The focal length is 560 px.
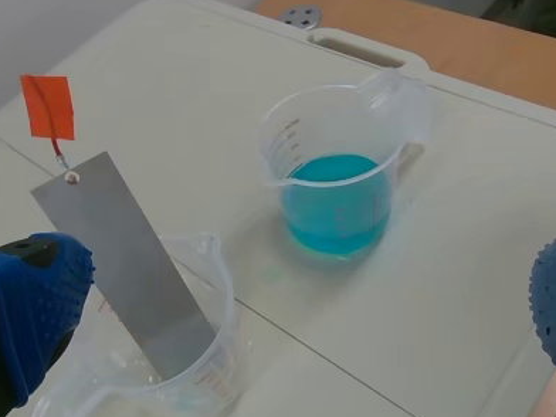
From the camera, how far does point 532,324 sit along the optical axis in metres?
0.34

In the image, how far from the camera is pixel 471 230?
0.39 meters

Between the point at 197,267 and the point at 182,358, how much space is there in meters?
0.07

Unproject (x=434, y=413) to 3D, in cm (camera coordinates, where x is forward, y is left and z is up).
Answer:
(31.2, -8.9, -11.7)

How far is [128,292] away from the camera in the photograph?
0.32 metres

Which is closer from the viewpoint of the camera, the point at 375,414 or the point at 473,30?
the point at 375,414

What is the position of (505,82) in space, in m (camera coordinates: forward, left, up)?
(0.782, -0.311, 0.171)

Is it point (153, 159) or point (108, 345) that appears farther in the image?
point (153, 159)

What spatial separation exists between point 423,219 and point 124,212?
0.21 meters

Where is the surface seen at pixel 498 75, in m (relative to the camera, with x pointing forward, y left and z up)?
(0.792, -0.305, 0.183)

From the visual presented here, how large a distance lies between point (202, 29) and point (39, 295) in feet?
1.79

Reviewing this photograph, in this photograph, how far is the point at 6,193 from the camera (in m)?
0.48

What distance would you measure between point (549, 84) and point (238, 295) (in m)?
0.59

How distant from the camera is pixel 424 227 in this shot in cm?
39.4

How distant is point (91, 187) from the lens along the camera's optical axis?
29.9 cm

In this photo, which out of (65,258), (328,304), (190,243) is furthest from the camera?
(190,243)

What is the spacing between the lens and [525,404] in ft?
1.01

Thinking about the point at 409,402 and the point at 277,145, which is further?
the point at 277,145

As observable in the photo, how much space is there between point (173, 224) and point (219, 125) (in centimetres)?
11.2

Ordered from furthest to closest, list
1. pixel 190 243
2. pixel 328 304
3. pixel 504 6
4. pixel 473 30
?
pixel 504 6 → pixel 473 30 → pixel 190 243 → pixel 328 304

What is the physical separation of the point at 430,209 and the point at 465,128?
0.09 metres

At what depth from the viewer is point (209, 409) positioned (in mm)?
333

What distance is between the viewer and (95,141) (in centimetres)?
51.1
